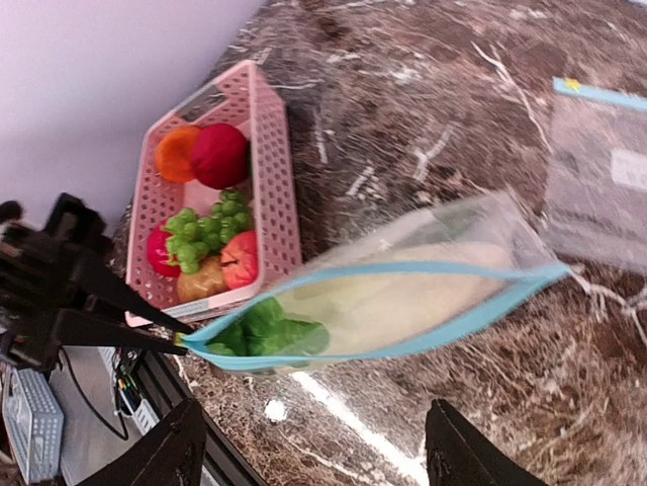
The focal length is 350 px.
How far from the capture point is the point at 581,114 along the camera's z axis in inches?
9.72

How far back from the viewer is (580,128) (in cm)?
24.6

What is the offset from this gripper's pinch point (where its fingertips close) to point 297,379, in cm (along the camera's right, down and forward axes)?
(-1.7, 8.1, 22.9)

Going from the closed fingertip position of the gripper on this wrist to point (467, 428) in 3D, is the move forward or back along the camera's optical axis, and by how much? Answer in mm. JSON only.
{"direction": "back", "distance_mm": 21}

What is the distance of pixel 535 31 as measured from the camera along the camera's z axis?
28.9 cm

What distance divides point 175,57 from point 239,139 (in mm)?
346

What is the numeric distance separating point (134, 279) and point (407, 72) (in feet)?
1.327

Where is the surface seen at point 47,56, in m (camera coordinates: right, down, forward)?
(-0.443, -0.310, 0.396)

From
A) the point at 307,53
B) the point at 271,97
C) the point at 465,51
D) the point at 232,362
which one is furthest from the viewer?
the point at 307,53

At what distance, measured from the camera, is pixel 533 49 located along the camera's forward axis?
28.6 cm

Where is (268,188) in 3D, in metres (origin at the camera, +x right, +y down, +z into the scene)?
(-0.044, -0.052, 0.327)

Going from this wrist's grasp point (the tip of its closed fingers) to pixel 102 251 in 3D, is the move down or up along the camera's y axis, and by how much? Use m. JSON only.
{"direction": "up", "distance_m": 0.047}

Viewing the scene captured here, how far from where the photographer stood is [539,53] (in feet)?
0.924

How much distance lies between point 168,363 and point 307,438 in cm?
22.7

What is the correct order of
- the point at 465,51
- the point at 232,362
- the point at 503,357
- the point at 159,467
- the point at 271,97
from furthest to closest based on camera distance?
the point at 271,97, the point at 465,51, the point at 503,357, the point at 232,362, the point at 159,467

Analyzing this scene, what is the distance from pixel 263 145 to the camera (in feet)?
1.108

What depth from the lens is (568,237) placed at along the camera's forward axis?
0.234 meters

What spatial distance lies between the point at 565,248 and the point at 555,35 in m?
0.249

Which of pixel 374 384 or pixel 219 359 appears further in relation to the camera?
pixel 374 384

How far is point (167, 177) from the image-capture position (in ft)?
1.442

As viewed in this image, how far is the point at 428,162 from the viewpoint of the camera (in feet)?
1.044

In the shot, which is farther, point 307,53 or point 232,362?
point 307,53

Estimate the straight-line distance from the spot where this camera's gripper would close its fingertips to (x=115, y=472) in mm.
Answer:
58

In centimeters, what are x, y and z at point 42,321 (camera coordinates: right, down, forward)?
(-13.6, 3.9, 13.4)

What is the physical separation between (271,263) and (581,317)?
0.262 metres

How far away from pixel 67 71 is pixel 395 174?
55.8cm
